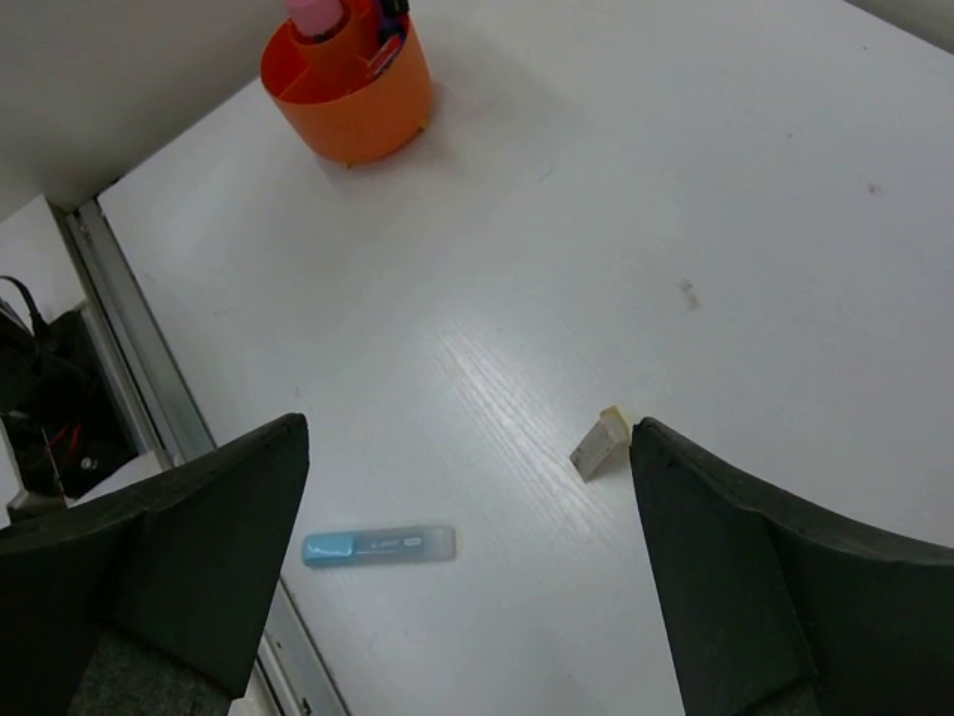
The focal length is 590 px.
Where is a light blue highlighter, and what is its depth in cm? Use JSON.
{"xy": [433, 543], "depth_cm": 42.5}
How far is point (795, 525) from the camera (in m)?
0.080
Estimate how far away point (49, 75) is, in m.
0.616
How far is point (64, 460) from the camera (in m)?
0.523
